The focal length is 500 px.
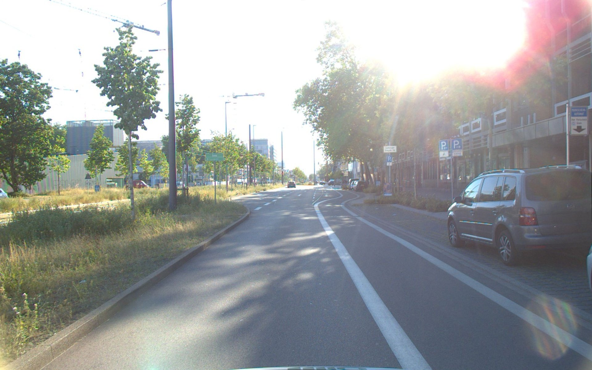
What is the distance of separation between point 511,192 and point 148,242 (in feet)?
25.8

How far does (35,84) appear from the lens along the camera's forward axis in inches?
2477

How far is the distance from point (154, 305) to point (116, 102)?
10.5 meters

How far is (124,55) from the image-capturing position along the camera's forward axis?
14810 mm

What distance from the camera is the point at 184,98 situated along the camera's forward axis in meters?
26.6

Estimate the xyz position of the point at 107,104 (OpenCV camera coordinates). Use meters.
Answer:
(-5.91, -2.25, 15.22)

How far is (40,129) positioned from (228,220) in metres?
51.6

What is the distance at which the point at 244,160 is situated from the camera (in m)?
61.6

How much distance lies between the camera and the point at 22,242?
35.4ft

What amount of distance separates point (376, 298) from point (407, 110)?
80.2 feet

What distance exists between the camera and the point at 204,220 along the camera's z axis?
17424mm

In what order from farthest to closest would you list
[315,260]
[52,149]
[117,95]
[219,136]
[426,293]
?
[52,149]
[219,136]
[117,95]
[315,260]
[426,293]

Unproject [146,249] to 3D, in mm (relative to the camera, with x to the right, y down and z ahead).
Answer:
(-3319, 1389, 10688)

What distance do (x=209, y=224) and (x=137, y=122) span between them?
3.80 metres

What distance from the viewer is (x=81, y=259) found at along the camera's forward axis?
918cm

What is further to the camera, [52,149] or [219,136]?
[52,149]

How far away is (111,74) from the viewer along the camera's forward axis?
1492cm

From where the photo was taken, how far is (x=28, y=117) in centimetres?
5878

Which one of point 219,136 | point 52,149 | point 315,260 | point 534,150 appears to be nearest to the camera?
point 315,260

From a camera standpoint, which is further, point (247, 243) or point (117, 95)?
point (117, 95)

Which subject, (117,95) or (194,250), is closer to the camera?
(194,250)

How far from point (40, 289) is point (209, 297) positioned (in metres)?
2.22

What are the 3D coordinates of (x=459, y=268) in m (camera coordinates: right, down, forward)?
(2.87, 1.50, 9.03)
